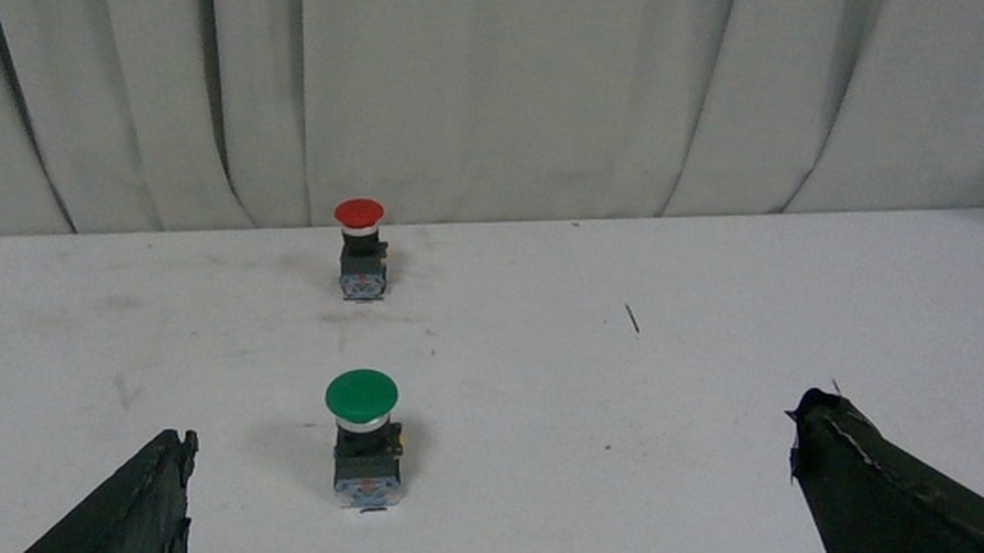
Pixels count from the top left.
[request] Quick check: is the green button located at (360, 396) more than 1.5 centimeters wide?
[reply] yes
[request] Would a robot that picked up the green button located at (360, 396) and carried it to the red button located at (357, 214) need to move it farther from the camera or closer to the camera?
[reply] farther
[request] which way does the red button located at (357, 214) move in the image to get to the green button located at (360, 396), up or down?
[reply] down
